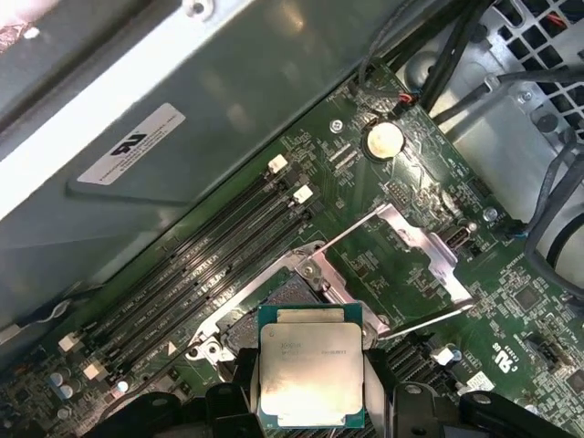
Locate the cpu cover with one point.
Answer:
[441,259]

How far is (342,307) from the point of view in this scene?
158 mm

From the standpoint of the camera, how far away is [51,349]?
209mm

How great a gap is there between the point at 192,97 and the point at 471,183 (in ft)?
0.551

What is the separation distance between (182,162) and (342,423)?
0.409 ft

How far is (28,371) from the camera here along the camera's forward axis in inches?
8.26

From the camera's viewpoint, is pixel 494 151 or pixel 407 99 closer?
pixel 407 99

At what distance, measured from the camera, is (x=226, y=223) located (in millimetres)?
205

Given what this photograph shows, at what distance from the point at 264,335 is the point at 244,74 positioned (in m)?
0.102

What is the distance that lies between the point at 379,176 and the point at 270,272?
82mm

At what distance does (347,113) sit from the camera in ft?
0.670

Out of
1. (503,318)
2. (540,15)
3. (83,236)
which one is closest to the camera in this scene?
(83,236)

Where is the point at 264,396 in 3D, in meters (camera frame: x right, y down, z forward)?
(-0.011, 0.073, 0.151)

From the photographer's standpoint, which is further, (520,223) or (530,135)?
(530,135)

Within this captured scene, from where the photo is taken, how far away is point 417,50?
0.714 feet

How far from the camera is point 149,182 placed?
0.414ft

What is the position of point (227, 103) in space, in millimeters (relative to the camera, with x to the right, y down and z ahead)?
(-20, -39, 117)

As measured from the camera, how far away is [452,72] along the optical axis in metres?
0.211
